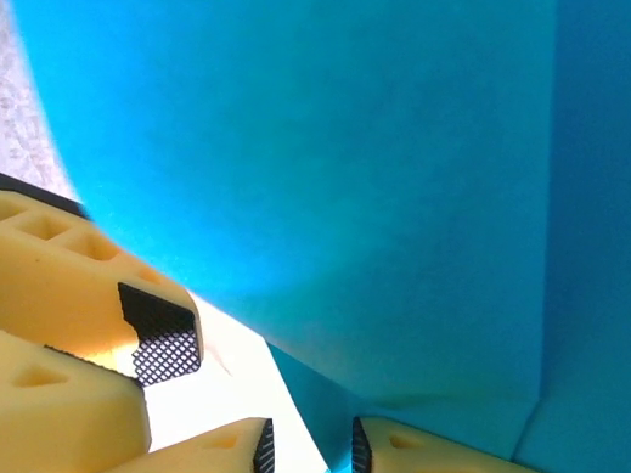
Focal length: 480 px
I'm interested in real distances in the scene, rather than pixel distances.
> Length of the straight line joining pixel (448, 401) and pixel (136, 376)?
approximately 65 millimeters
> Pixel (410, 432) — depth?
approximately 80 millimeters
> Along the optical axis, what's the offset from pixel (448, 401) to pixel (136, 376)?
approximately 27 millimeters
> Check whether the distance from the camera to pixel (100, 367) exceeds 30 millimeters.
yes
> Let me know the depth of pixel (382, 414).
approximately 85 millimeters
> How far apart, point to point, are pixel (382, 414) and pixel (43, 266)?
approximately 72 millimeters
